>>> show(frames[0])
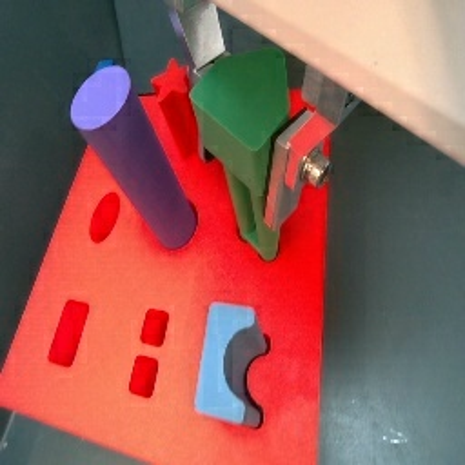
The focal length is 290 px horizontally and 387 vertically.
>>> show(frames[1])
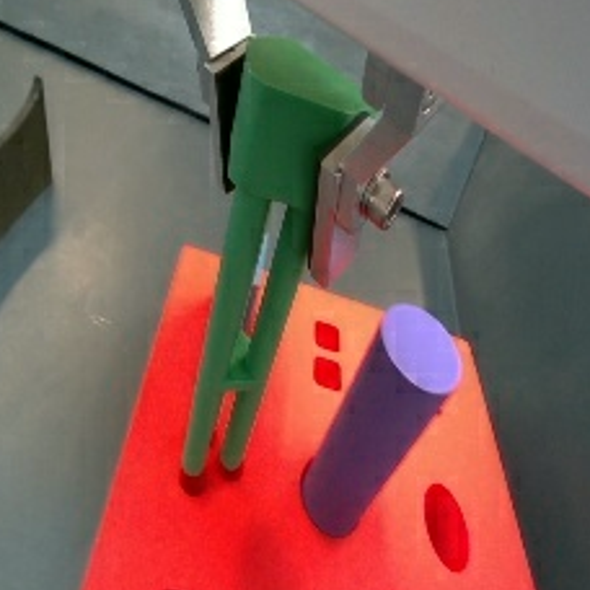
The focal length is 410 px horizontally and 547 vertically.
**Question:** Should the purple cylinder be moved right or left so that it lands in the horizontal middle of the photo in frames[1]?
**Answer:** Left.

